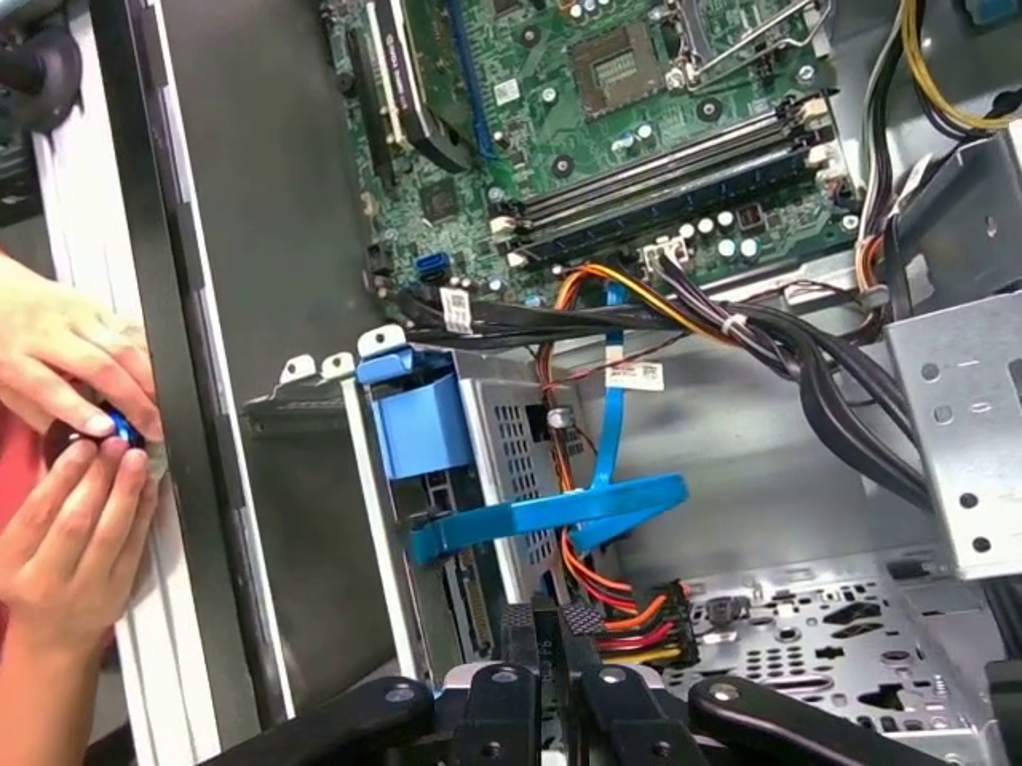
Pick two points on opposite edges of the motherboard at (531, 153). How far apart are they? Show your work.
Real size ≈ 26.1 cm
Endpoints: (355, 153), (840, 153)
Size in the image = 840 - 355 = 485 px
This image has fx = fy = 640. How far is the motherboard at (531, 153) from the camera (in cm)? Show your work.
Depth = focal length × real size / size in the image = 640 × 26.1 / 485 = 34.4 cm
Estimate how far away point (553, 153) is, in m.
0.333
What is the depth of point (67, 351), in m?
0.422
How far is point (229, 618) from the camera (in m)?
0.204
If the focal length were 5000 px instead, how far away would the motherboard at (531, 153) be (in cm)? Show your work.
Depth = focal length × real size / size in the image = 5000 × 26.1 / 485 = 269.1 cm
